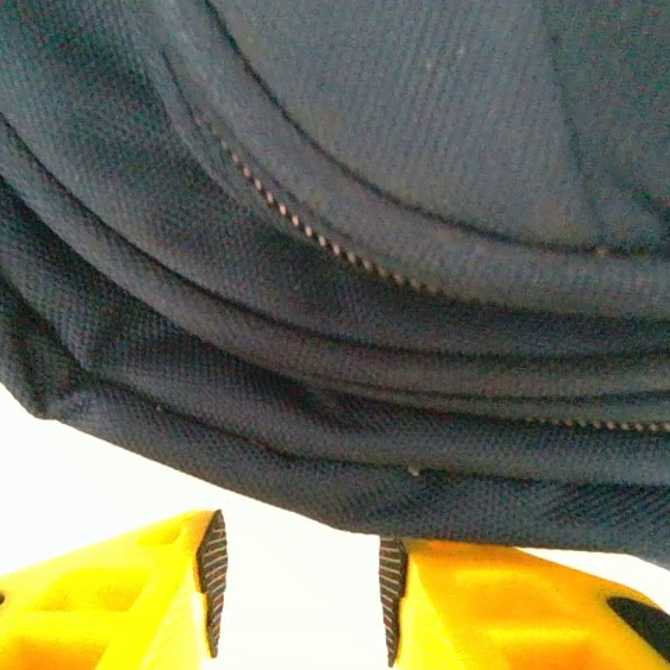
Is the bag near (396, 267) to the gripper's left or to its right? right
